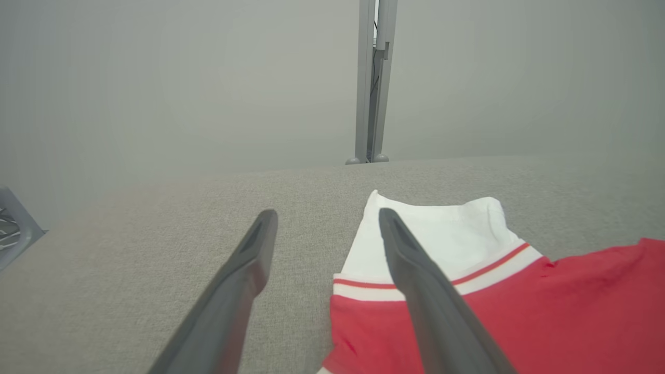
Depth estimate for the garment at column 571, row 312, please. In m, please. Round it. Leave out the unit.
0.16

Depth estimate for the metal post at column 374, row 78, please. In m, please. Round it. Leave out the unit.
0.58

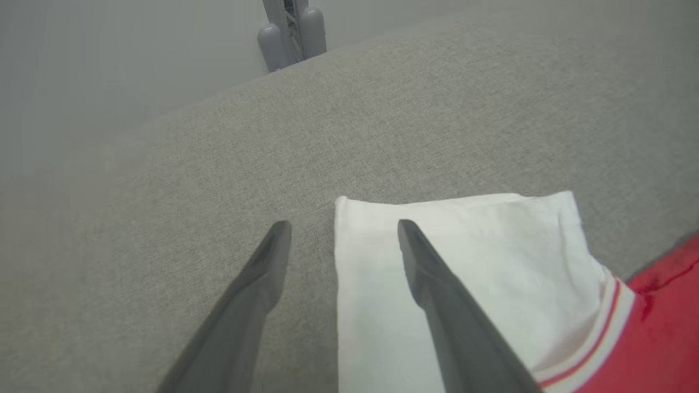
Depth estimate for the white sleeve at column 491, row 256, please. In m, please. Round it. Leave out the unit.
0.14

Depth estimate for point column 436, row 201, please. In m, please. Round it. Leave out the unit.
0.15

